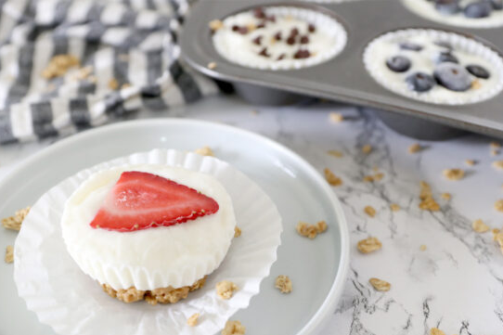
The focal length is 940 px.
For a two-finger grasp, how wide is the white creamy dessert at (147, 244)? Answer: around 69 mm
